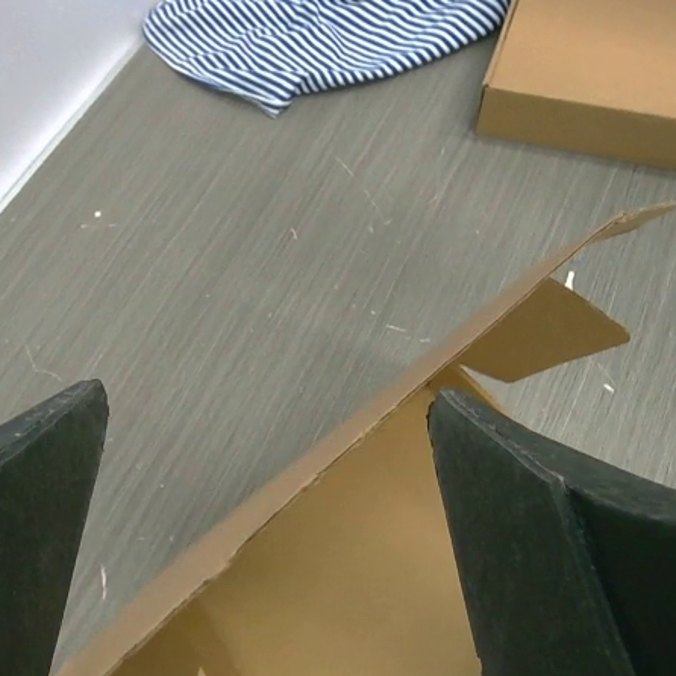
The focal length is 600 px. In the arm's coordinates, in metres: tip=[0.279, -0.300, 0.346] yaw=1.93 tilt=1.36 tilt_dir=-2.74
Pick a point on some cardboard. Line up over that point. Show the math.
Cardboard: at (325, 584)
Spot straight below the gripper: (339, 548)
Offset right in the image ~ -0.011 m
Offset up in the image ~ -0.025 m
Image right, in the arm's axes = (cos(yaw), sin(yaw)) = (cos(1.93), sin(1.93)) = (-0.352, 0.936)
Image up, in the arm's axes = (-sin(yaw), cos(yaw)) = (-0.936, -0.352)
Move = offset right * image right + offset up * image up = -0.011 * (-0.352, 0.936) + (-0.025) * (-0.936, -0.352) = (0.027, -0.001) m
New position = tip + move = (0.279, -0.300) + (0.027, -0.001) = (0.306, -0.301) m
Distance to move = sqrt(0.027**2 + (-0.001)**2) = 0.027 m
Lined up to begin with (within 0.02 m)? 0.027 >= 0.02, so no
